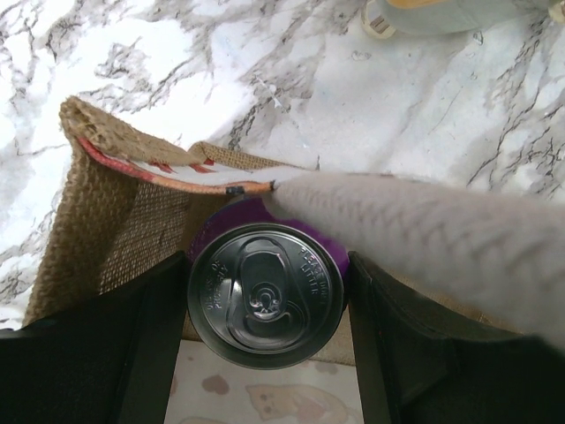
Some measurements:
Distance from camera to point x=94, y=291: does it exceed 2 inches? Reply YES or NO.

YES.

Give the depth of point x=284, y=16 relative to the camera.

8.5 inches.

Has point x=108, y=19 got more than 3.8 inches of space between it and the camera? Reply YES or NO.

YES.

